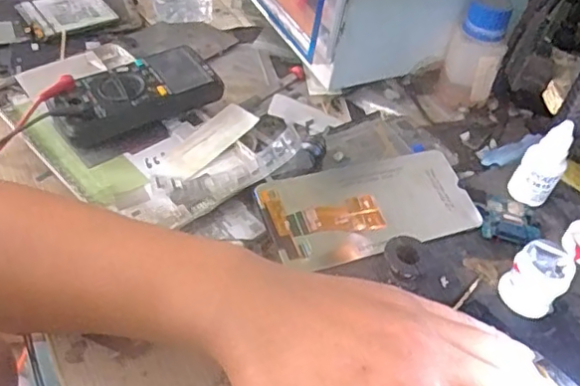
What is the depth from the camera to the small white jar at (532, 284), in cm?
38.7
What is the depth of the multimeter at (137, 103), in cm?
47.8
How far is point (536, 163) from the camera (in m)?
0.439
